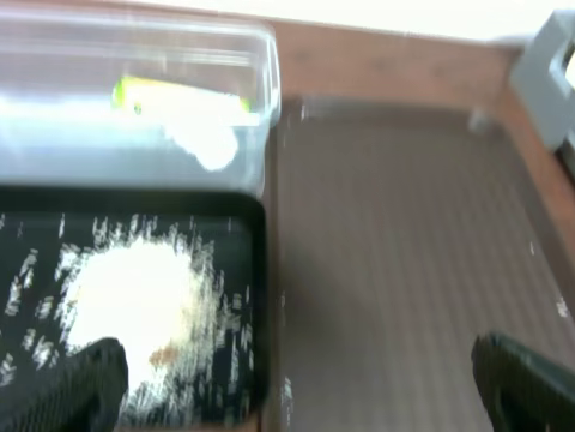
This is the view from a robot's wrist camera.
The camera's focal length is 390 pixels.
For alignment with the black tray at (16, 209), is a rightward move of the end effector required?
no
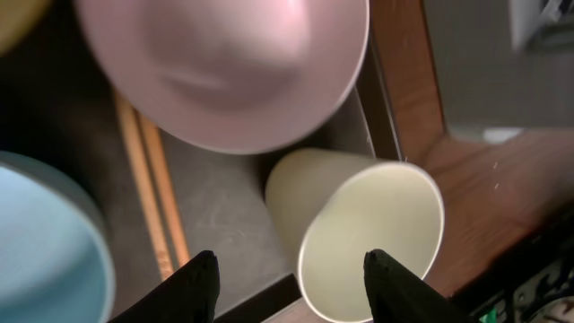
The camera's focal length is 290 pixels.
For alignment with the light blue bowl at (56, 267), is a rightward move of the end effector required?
no
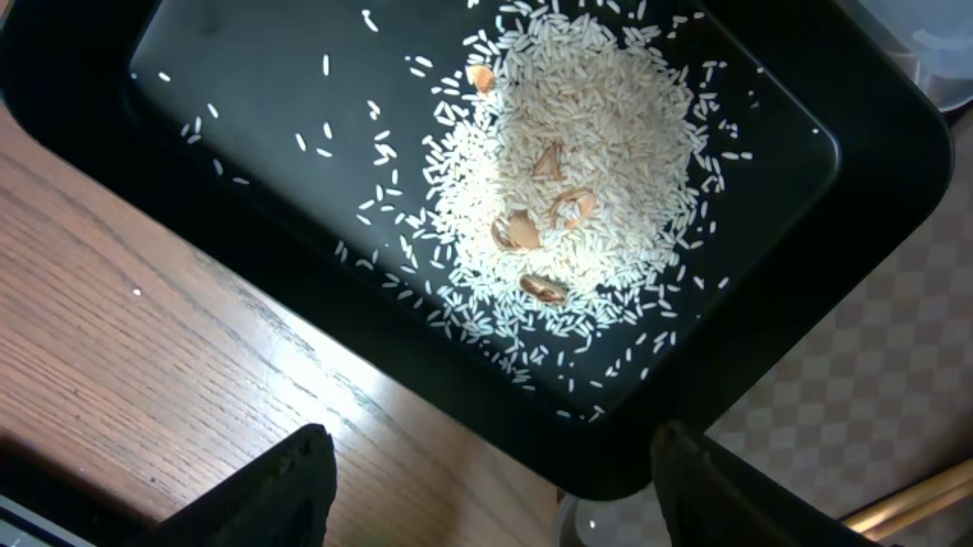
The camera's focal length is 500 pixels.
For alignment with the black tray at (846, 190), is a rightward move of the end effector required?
yes
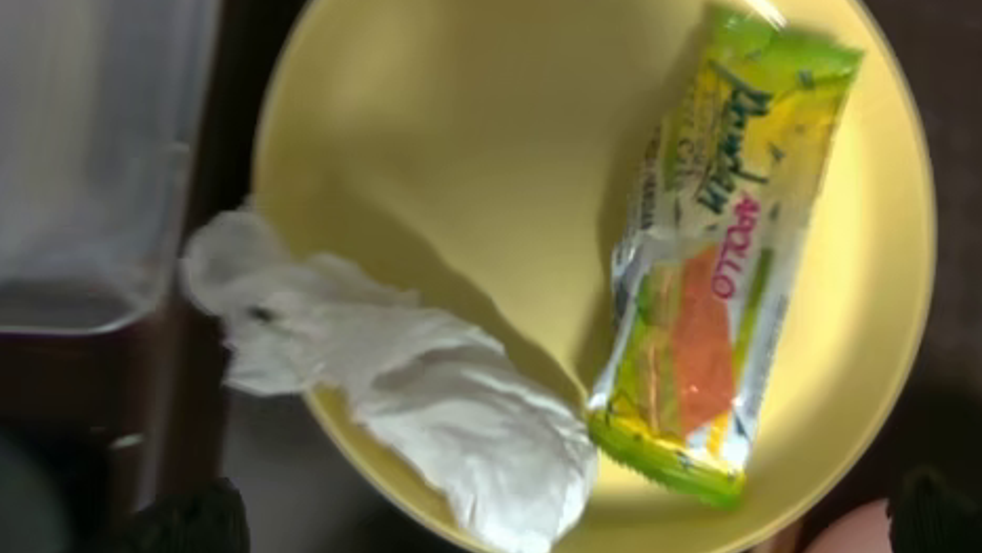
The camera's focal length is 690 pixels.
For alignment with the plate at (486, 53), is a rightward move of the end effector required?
no
